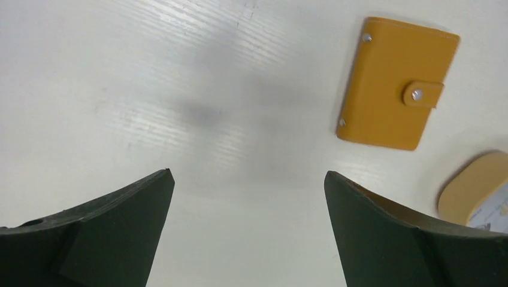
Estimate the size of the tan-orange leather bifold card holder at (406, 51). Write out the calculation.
Physical size ≈ 10.5 cm
Edges: (382, 146), (413, 24)
Apparent size = √((413 − 382)² + (146 − 24)²) = 126 px
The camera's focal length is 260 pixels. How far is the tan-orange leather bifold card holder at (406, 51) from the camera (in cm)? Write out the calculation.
Depth = focal length × physical size / apparent size = 260 × 10.5 / 126 = 21.7 cm
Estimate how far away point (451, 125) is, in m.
0.26
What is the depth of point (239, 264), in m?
0.29
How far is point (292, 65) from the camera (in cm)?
22.0
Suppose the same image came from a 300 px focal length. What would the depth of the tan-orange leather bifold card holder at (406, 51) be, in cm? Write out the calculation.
Depth = focal length × physical size / apparent size = 300 × 10.5 / 126 = 25.0 cm
